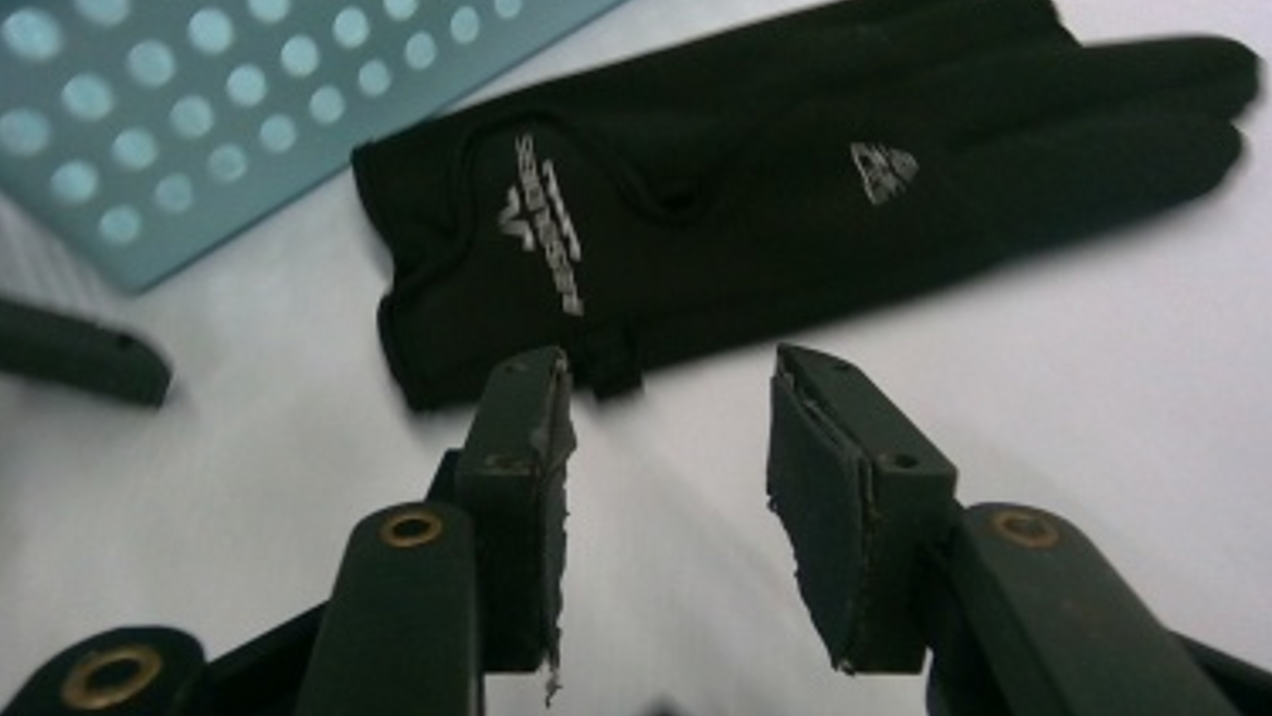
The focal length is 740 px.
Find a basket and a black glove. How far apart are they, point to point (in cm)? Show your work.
Basket: pixel (154, 89), depth: about 17.3 cm
Black glove: pixel (744, 184), depth: about 17.7 cm
Difference across the image: about 14.1 cm
Depth difference = 17.7 - 17.3 = 0.4 cm
Distance = sqrt(difference across the image^2 + depth difference^2) = sqrt(14.1^2 + 0.4^2) = 14.1 cm
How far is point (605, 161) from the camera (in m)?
0.186
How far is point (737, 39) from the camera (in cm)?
20.9
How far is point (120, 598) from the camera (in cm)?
15.9
